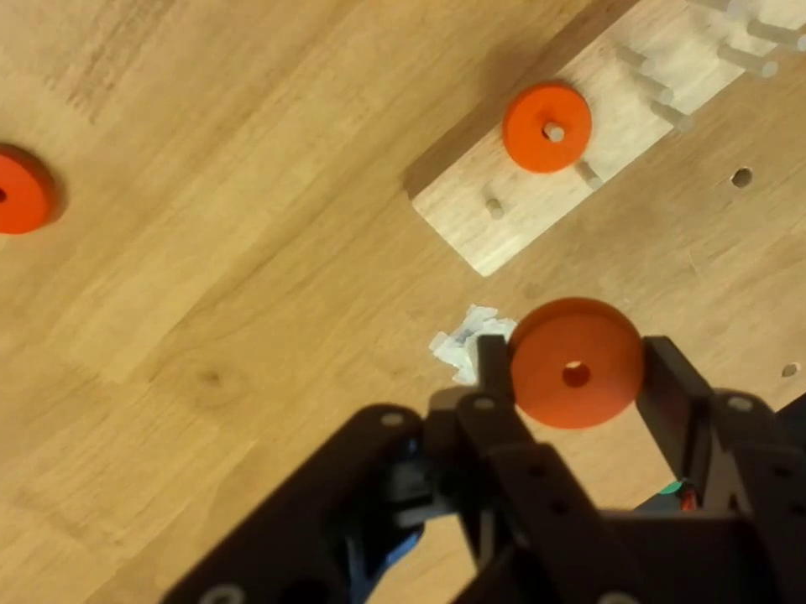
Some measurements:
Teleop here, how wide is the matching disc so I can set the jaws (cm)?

3.7

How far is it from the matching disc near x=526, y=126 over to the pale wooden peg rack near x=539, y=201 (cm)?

4.0

